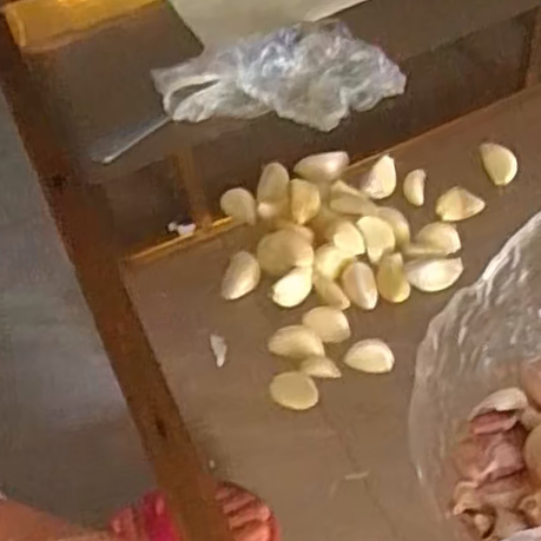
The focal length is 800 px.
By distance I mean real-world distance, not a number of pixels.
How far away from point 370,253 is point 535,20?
668 millimetres

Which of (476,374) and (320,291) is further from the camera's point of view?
(320,291)

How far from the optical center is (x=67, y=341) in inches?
36.07

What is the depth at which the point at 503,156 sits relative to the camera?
45.3 centimetres

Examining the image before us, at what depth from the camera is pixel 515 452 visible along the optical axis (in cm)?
34.8

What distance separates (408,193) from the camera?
0.453 meters

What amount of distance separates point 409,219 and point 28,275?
0.632m

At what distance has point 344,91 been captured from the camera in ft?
1.696

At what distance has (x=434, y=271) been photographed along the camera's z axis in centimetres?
41.5

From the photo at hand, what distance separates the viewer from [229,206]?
475 mm

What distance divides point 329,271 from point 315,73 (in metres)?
0.160

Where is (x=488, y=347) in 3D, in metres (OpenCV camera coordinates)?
(0.103, 0.036, 0.374)

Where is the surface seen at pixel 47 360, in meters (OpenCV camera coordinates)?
(-0.250, 0.100, 0.924)

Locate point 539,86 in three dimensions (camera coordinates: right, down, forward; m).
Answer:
(0.349, -0.239, 1.015)

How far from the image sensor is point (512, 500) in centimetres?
33.4

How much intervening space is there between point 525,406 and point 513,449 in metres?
0.020

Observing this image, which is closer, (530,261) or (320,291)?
(530,261)

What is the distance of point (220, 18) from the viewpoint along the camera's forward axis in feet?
1.917

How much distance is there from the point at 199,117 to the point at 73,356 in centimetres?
47.6

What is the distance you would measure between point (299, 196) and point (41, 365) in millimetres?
582
